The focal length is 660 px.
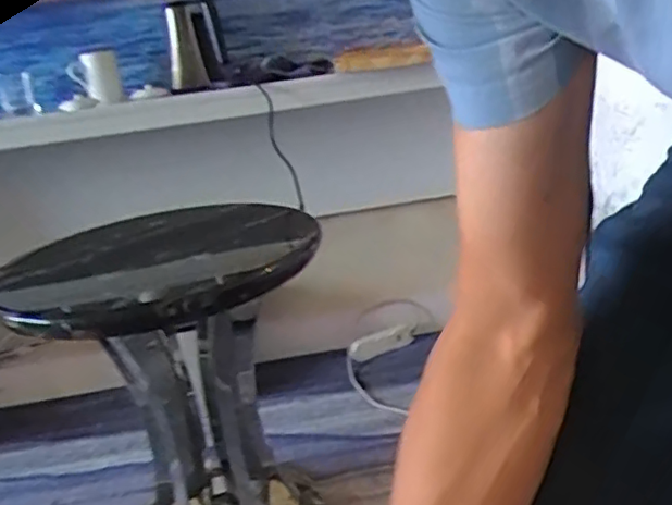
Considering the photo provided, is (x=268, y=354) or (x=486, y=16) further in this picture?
(x=268, y=354)

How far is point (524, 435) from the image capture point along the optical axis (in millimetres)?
395

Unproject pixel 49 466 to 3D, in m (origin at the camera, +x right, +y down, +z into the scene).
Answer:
(-0.650, 0.485, 1.489)

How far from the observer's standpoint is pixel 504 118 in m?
0.317

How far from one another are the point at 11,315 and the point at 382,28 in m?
1.068

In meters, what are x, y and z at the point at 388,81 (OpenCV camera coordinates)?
(0.104, -0.337, 1.291)

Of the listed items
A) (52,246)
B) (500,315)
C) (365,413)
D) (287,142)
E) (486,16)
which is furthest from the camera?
(365,413)

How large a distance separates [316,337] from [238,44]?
79.0 cm

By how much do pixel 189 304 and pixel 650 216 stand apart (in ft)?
1.741

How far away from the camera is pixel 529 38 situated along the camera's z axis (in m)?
0.294

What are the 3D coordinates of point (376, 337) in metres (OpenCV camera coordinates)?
(0.113, 0.237, 1.819)

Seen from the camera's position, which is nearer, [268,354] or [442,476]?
[442,476]

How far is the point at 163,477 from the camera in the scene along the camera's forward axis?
128.4 centimetres

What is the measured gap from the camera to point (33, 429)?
1663mm

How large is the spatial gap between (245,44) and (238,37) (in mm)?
20

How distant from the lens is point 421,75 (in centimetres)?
133.1

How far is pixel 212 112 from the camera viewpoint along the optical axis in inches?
47.98

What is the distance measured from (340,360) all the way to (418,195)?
0.542 m

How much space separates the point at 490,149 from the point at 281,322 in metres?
1.421

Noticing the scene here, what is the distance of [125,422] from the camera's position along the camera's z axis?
153.1 centimetres

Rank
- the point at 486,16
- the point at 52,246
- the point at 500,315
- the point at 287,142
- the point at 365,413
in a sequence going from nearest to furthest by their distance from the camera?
1. the point at 486,16
2. the point at 500,315
3. the point at 52,246
4. the point at 287,142
5. the point at 365,413

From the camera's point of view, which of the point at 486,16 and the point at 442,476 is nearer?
the point at 486,16

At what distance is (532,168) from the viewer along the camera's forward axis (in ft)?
1.075
